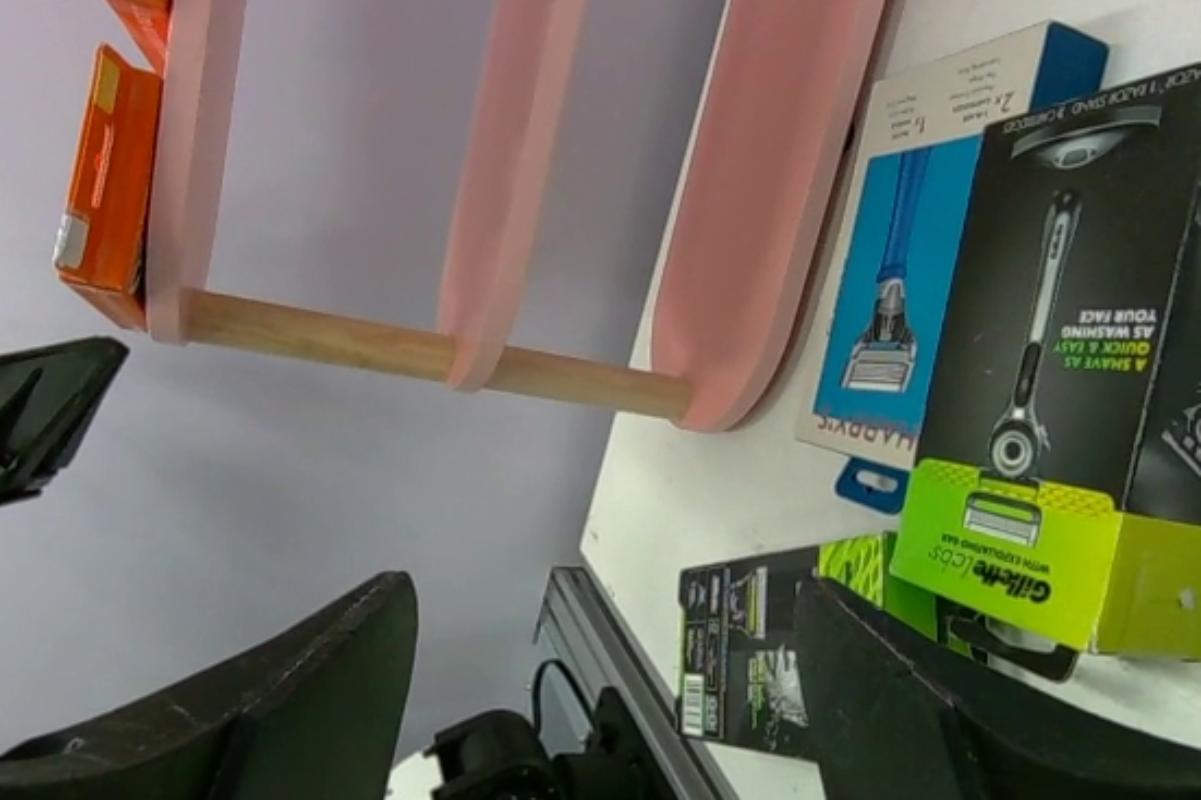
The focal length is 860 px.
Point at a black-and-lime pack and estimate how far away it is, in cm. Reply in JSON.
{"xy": [1130, 271], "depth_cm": 26.7}
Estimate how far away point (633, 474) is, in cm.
74.3
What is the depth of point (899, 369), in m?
0.395
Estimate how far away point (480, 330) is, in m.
0.478
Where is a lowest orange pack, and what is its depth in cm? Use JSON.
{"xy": [99, 251], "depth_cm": 36.9}
